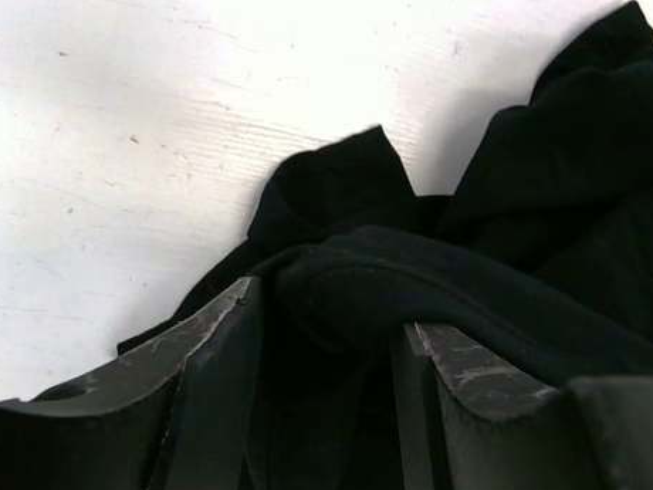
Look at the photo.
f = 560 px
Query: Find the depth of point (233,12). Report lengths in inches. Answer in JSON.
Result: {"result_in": 10.4}
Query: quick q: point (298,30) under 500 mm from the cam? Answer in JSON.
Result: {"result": true}
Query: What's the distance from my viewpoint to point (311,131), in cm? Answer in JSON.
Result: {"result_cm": 27.8}
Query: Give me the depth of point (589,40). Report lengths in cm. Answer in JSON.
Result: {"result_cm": 29.7}
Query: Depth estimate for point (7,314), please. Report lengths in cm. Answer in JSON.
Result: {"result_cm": 25.3}
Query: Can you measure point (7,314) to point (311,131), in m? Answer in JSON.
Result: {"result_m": 0.163}
